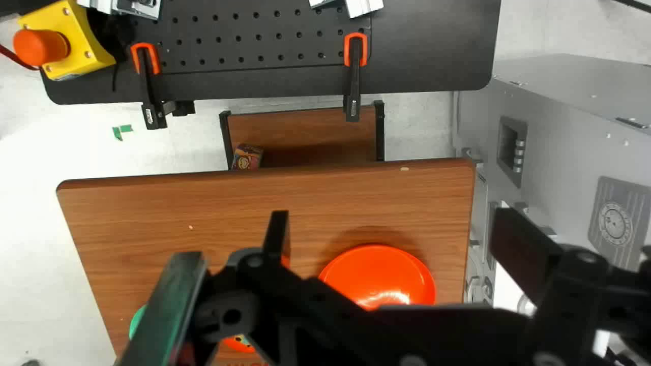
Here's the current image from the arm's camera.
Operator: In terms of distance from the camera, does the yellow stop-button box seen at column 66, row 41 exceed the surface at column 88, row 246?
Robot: no
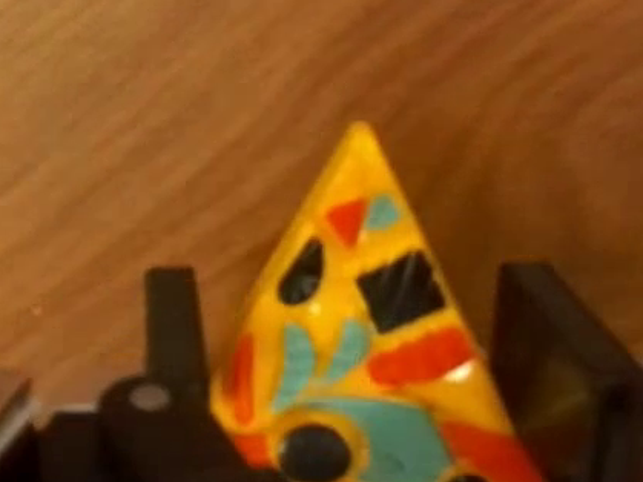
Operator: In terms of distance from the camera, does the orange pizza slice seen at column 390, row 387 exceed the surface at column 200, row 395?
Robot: yes
